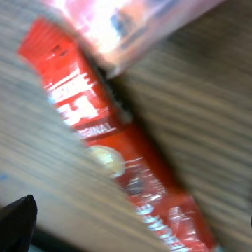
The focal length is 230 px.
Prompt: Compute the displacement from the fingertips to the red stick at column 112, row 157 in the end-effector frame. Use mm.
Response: Left: 13mm, up: 22mm and forward: 4mm.

